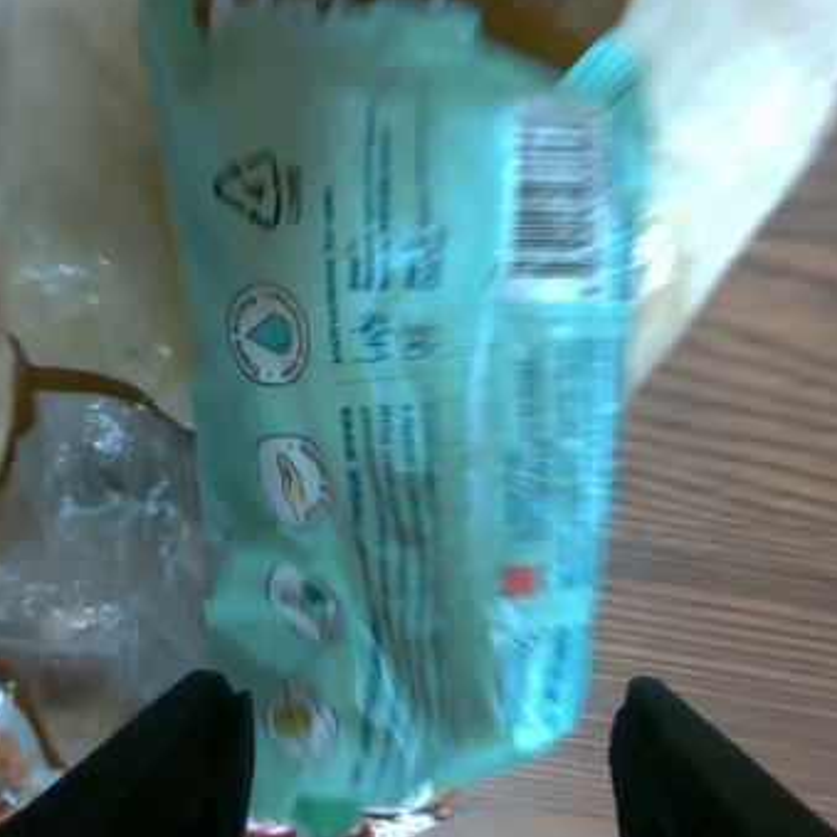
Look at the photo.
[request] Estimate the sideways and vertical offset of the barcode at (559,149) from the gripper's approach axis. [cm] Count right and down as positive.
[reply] 2.2, -5.8
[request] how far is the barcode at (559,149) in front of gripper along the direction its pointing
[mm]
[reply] 53
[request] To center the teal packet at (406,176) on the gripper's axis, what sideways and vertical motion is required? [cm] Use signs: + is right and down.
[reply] -0.1, -5.6
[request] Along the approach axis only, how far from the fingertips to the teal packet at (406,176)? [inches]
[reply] 1.6
